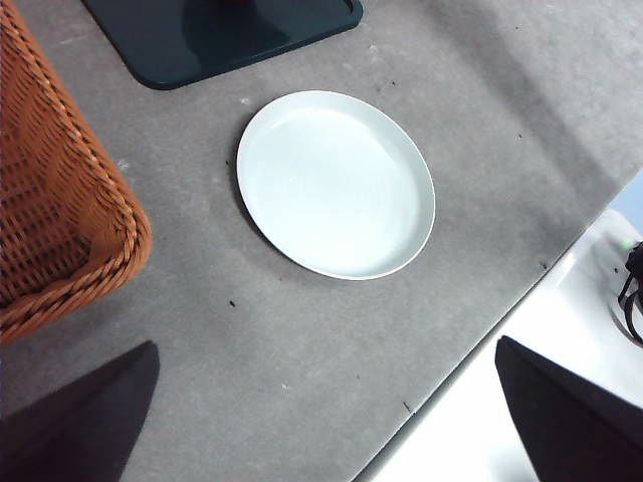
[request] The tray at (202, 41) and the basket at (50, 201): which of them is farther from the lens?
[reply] the tray
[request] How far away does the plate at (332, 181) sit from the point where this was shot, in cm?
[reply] 41.7 centimetres
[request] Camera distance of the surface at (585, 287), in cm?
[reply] 48.6 centimetres
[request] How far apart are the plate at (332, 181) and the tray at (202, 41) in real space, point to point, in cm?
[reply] 17.5 centimetres
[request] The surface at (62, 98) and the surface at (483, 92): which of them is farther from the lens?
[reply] the surface at (483, 92)
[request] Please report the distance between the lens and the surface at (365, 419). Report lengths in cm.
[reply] 35.0 centimetres
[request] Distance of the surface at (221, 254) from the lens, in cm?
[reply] 35.8 centimetres
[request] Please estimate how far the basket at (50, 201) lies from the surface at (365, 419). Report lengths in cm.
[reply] 27.6 centimetres
